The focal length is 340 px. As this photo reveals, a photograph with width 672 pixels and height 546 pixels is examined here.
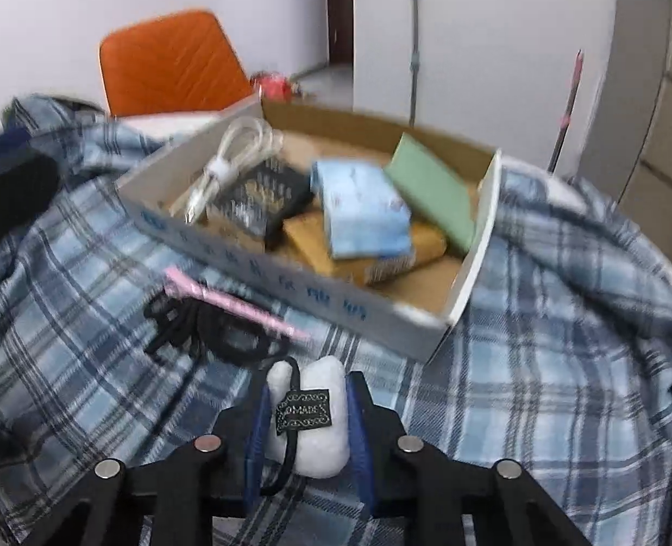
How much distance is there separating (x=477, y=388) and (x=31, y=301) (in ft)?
1.005

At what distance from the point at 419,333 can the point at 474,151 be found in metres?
0.182

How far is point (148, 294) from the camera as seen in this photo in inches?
7.44

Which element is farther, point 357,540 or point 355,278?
point 355,278

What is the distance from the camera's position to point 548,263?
20.7 cm

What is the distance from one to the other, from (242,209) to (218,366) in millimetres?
97

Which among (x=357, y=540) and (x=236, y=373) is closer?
(x=357, y=540)

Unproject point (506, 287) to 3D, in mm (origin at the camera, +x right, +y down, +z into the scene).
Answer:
(113, 8, 201)

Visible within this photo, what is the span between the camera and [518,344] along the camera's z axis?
17.1cm

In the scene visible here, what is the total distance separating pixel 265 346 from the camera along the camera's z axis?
0.164 metres

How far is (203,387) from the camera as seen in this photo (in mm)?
149

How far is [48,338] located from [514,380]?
0.943 feet

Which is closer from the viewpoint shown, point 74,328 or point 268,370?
point 268,370

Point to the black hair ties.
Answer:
(207,328)

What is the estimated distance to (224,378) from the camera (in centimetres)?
15.3

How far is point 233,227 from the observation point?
0.197 meters

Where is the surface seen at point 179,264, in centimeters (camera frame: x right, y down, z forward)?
(-10.5, -0.7, 20.7)

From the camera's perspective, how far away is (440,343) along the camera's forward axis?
14.3 centimetres

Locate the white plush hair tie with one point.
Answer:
(313, 421)
